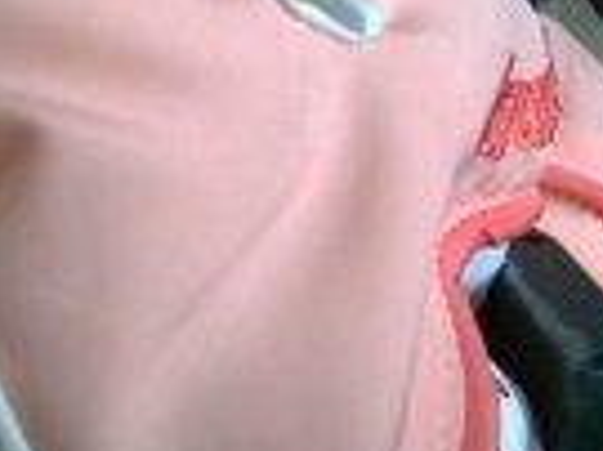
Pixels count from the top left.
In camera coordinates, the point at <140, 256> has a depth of 6.1 centimeters.
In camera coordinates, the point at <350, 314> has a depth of 6.8 centimeters.
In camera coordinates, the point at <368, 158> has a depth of 7.2 centimeters.
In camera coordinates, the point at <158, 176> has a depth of 6.2 centimeters.
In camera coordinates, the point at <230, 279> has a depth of 6.4 centimeters.
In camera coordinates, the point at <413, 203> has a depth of 7.3 centimeters.
